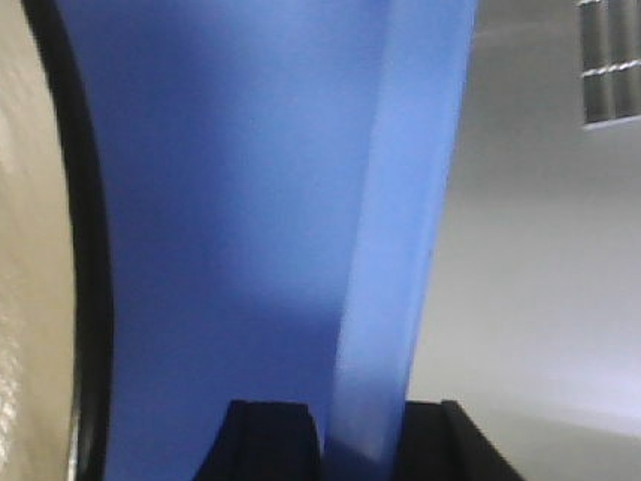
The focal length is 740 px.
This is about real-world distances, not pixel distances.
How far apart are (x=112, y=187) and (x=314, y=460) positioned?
4.30 inches

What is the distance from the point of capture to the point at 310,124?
0.148m

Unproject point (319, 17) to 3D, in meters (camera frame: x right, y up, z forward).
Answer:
(0.000, 0.044, 0.148)

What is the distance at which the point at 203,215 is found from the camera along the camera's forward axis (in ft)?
0.522

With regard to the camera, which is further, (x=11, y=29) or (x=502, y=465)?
(x=11, y=29)

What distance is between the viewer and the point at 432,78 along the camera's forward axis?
0.329 ft

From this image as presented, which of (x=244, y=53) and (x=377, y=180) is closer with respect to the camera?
(x=377, y=180)

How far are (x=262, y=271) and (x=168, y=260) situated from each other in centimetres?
2.4

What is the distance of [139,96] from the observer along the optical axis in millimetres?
170

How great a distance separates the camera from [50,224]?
0.144 metres

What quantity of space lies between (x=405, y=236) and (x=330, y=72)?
5.8 cm

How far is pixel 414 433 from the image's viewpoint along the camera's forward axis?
9.8 centimetres

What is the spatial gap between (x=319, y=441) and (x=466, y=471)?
2.3 centimetres

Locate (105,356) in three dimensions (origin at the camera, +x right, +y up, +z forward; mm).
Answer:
(-29, -16, 102)

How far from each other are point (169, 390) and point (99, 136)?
0.219 ft

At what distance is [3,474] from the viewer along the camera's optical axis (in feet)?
0.497

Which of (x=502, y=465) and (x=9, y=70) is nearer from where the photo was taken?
(x=502, y=465)

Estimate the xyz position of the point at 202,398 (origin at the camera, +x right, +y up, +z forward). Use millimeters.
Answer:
(-26, -34, 161)

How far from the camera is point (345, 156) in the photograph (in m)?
0.156

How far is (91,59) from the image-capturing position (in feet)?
0.614

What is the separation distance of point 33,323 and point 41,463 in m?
0.027
